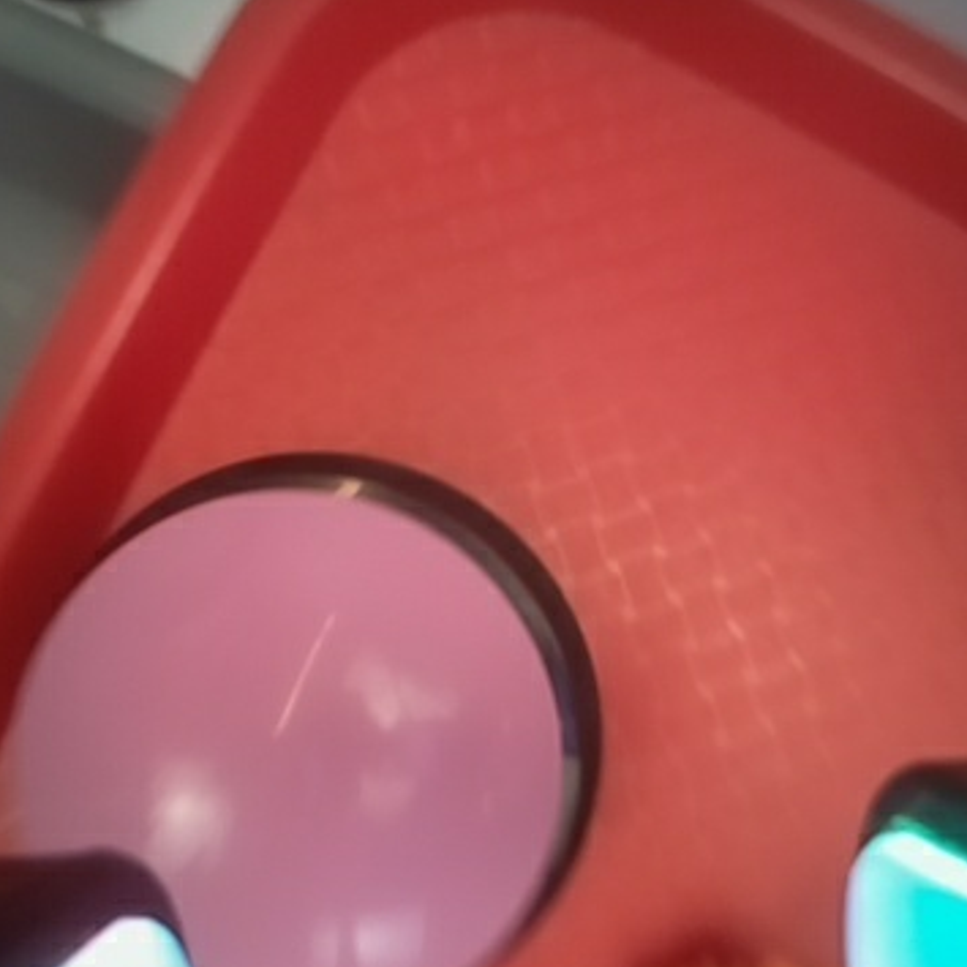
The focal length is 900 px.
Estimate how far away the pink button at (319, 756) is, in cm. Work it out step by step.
Actual size ≈ 7.1 cm
Endpoints: (86, 575), (531, 922)
Apparent size = √((531 - 86)² + (922 - 575)²) = 564 px
Distance = focal length · actual size / apparent size = 900 · 7.1 / 564 = 11.3 cm
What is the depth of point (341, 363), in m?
0.144
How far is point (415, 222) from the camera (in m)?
0.146
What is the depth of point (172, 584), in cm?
11.1
